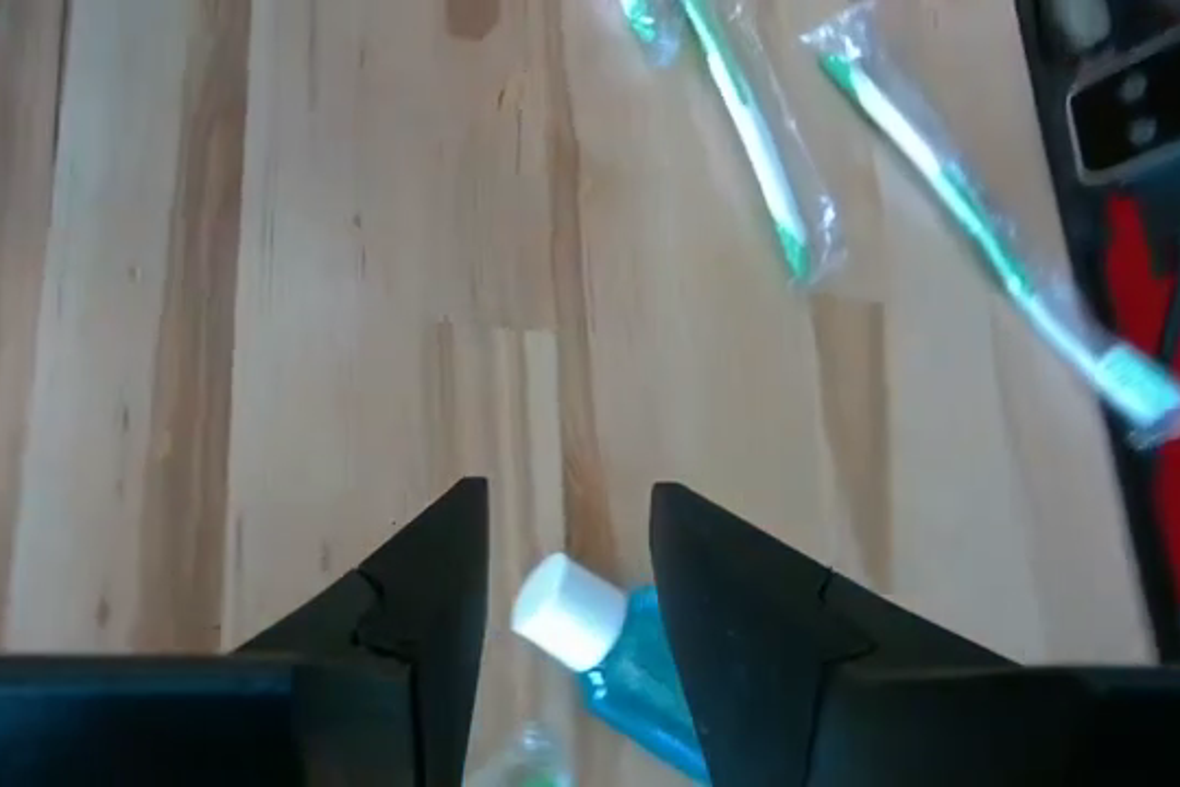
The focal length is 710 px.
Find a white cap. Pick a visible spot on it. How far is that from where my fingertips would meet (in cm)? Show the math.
Where the fingertips would meet: pixel (571, 523), depth ≈ 11.0 cm
White cap: pixel (571, 604), depth ≈ 17.6 cm
Ahead = object depth - fingertip depth = 17.6 - 11.0 = 6.6 cm
Right of the fingertips ≈ 0.6 cm
Down from the fingertips ≈ 3.2 cm
Straight-line distance = √(ahead² + right² + down²) = √(6.6² + 0.6² + 3.2²) = 7.4 cm
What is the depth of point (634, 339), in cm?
21.8
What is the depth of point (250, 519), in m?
0.175
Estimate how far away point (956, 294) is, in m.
0.264
